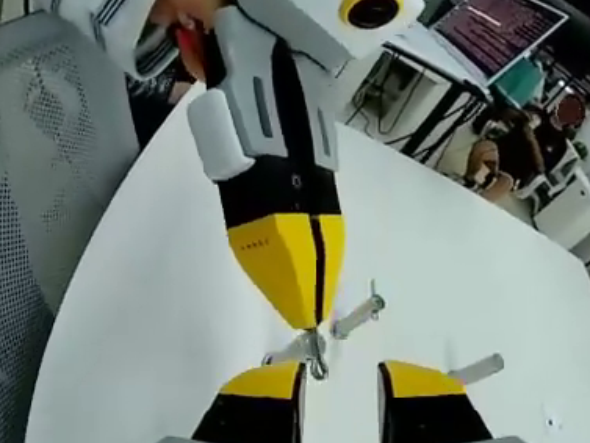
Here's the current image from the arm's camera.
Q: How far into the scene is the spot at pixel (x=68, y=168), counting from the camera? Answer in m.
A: That's 0.23 meters.
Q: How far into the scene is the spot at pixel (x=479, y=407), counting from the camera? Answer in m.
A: That's 0.28 meters.
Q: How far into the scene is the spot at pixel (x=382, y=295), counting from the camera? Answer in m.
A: That's 0.34 meters.
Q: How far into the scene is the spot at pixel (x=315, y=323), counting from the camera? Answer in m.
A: That's 0.12 meters.
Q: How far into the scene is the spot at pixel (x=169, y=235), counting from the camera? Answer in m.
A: That's 0.28 meters.
